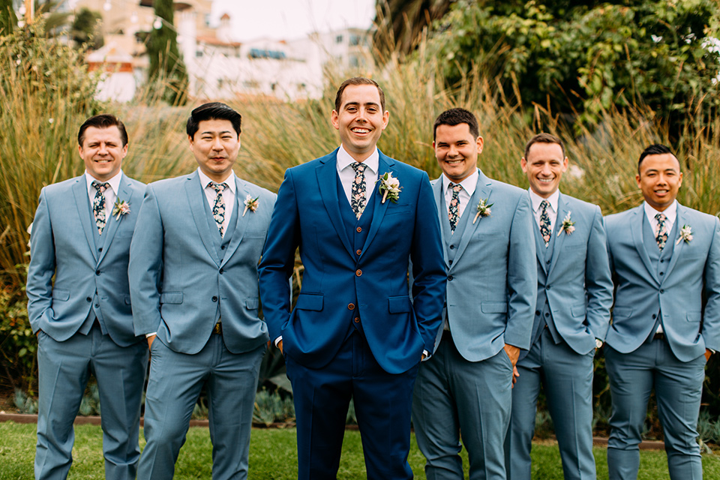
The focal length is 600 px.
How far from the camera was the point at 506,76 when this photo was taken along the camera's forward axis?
8562 mm

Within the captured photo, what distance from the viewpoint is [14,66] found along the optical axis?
20.7 ft

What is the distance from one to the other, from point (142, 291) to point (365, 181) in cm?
137

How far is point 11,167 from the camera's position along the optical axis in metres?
5.28

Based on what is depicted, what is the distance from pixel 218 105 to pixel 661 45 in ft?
23.1

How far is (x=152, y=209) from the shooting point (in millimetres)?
3340

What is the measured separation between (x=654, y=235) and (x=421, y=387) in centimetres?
188

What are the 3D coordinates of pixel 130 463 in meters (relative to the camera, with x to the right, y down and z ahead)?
(-1.37, 1.34, 3.58)

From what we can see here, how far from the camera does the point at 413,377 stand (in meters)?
2.81

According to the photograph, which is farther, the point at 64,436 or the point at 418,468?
the point at 418,468

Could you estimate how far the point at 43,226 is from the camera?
3.61 metres

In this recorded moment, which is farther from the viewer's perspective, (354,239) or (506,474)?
(506,474)

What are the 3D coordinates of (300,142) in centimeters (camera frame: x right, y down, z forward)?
(-60, -98, 600)

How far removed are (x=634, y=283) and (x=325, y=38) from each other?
16.7 ft

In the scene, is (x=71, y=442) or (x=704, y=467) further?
(x=704, y=467)

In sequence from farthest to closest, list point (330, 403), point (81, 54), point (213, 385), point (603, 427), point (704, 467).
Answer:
point (81, 54), point (603, 427), point (704, 467), point (213, 385), point (330, 403)

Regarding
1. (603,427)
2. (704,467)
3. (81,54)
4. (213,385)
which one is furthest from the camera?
(81,54)

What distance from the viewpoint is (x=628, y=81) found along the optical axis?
26.3 ft

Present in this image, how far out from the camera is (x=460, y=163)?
342cm

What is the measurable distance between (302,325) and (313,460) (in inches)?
25.2

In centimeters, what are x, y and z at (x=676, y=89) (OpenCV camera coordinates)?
(408, -194, 772)

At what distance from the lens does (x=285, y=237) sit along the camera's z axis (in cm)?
289

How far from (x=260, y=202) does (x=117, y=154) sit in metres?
1.01
